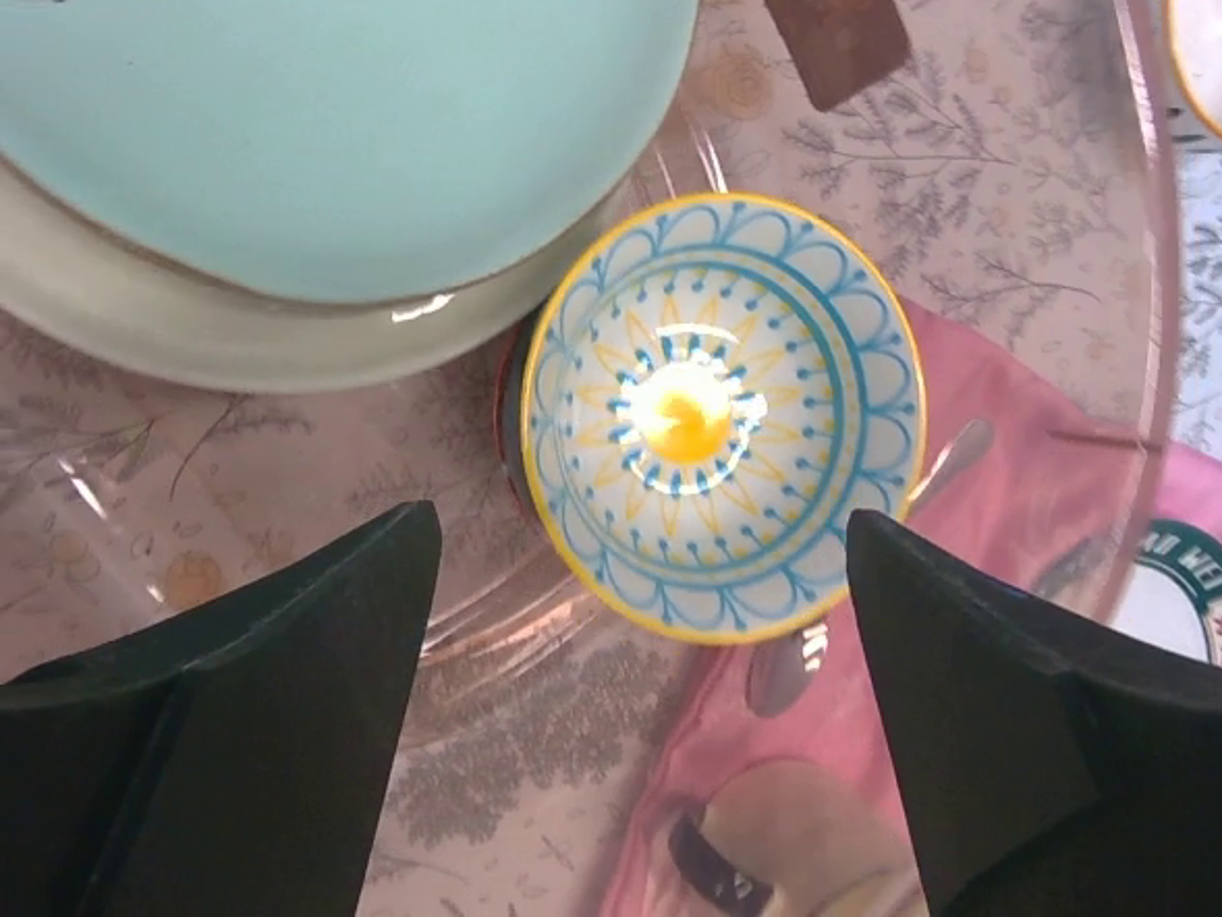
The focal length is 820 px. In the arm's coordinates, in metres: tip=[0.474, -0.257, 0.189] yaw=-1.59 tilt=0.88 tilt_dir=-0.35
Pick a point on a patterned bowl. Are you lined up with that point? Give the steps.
Patterned bowl: at (720, 397)
Spot straight below the gripper: (550, 481)
Offset right in the picture ≈ 0.068 m
Offset up in the picture ≈ 0.020 m
Picture right, in the arm's axes = (cos(yaw), sin(yaw)) = (cos(-1.59), sin(-1.59)) = (-0.019, -1.000)
Picture up, in the arm's axes = (-sin(yaw), cos(yaw)) = (1.000, -0.019)
Move = offset right × picture right + offset up × picture up = 0.068 × (-0.019, -1.000) + 0.020 × (1.000, -0.019) = (0.019, -0.068) m
Goal = tip + move = (0.474, -0.257) + (0.019, -0.068) = (0.493, -0.325) m
Distance to move = √(0.019² + (-0.068)²) = 0.071 m
Lined up (within 0.02 m)? 0.071 ≥ 0.02, so no
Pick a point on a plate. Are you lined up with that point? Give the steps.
Plate: at (339, 113)
Spot straight below the gripper: (550, 481)
Offset right in the picture ≈ -0.049 m
Offset up in the picture ≈ 0.093 m
Picture right, in the arm's axes = (cos(yaw), sin(yaw)) = (cos(-1.59), sin(-1.59)) = (-0.019, -1.000)
Picture up, in the arm's axes = (-sin(yaw), cos(yaw)) = (1.000, -0.019)
Move = offset right × picture right + offset up × picture up = -0.049 × (-0.019, -1.000) + 0.093 × (1.000, -0.019) = (0.094, 0.047) m
Goal = tip + move = (0.474, -0.257) + (0.094, 0.047) = (0.568, -0.210) m
Distance to move = √(0.094² + 0.047²) = 0.105 m
Lined up (within 0.02 m)? 0.105 ≥ 0.02, so no
